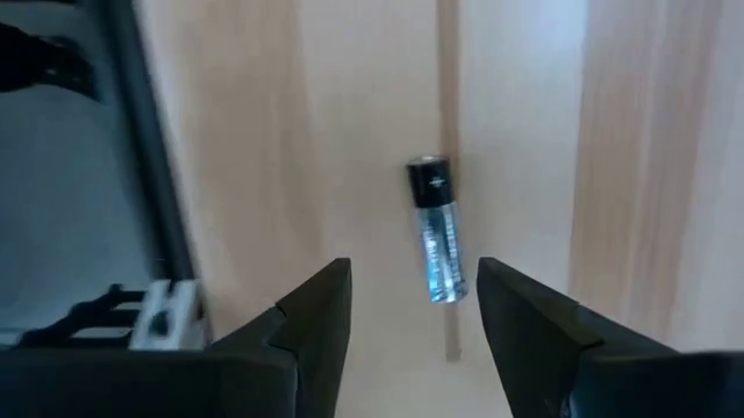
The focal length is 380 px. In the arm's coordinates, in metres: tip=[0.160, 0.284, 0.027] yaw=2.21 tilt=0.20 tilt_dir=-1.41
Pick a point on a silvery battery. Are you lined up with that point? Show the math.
Silvery battery: at (430, 178)
Going straight down, the gripper lands at: (418, 252)
Error right in the picture ≈ 0.003 m
Error up in the picture ≈ 0.025 m
Picture right, in the arm's axes = (cos(yaw), sin(yaw)) = (cos(2.21), sin(2.21)) = (-0.597, 0.803)
Picture up, in the arm's axes = (-sin(yaw), cos(yaw)) = (-0.803, -0.597)
Move = error right × picture right + error up × picture up = 0.003 × (-0.597, 0.803) + 0.025 × (-0.803, -0.597) = (-0.022, -0.013) m
Goal = tip + move = (0.160, 0.284) + (-0.022, -0.013) = (0.138, 0.271) m
Length of the move = √((-0.022)² + (-0.013)²) = 0.026 m
Lined up (within 0.02 m)? 0.026 ≥ 0.02, so no
